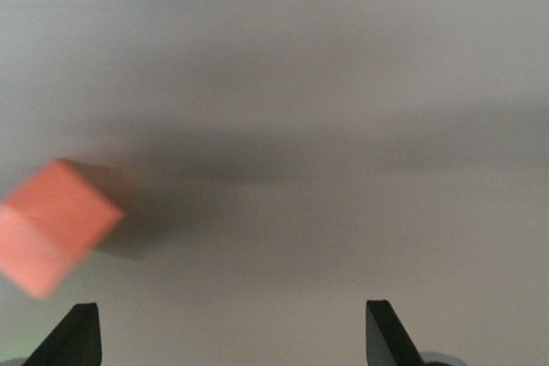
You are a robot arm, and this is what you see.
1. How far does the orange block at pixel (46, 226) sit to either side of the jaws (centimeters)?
left: 13.0 cm
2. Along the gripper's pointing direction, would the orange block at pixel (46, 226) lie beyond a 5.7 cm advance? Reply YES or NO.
YES
